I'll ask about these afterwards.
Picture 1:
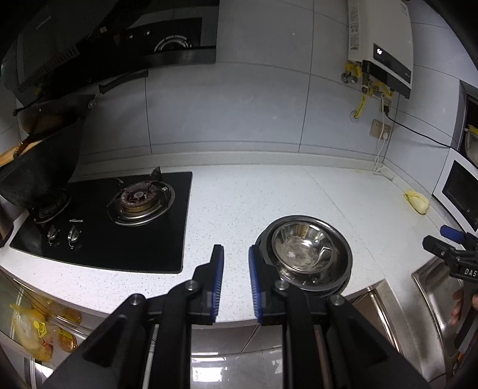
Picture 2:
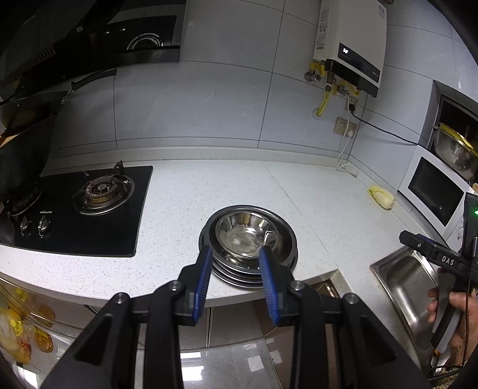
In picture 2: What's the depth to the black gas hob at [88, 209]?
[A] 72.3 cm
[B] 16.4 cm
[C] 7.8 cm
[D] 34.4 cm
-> D
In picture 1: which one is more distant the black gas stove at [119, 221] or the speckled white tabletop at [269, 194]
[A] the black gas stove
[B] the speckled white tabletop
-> B
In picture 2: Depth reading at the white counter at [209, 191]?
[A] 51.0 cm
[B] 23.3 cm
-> A
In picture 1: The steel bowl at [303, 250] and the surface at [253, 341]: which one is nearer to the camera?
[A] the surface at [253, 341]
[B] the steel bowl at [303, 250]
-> B
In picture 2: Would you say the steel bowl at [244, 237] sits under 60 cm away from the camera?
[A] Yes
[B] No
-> A
